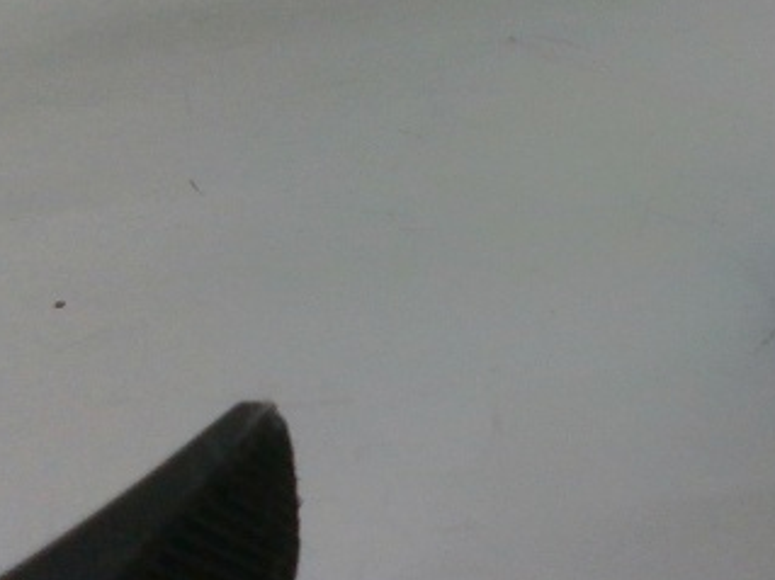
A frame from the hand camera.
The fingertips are 12.5 cm off the table.
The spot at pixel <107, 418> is 0.0 cm above the table.
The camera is 22.4 cm above the table.
